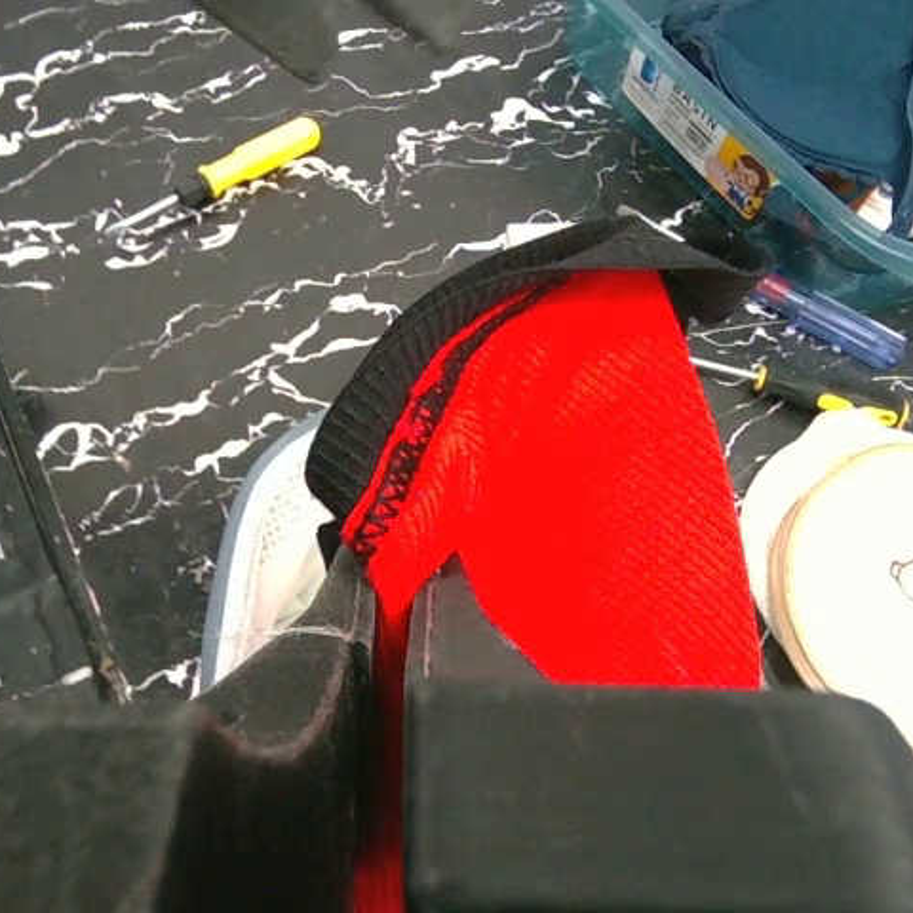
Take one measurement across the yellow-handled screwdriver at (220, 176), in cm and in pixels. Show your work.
Physical size ≈ 14.4 cm
Endpoints: (108, 235), (318, 126)
Size in the image = √((318 − 108)² + (235 − 126)²) = 237 px
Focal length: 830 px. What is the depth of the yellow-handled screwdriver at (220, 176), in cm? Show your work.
Depth = focal length × physical size / size in the image = 830 × 14.4 / 237 = 50.4 cm
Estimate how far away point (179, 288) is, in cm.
47.1
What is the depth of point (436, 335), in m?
0.13
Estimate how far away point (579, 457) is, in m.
0.14
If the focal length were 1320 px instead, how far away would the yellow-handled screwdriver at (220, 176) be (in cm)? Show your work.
Depth = focal length × physical size / size in the image = 1320 × 14.4 / 237 = 80.2 cm
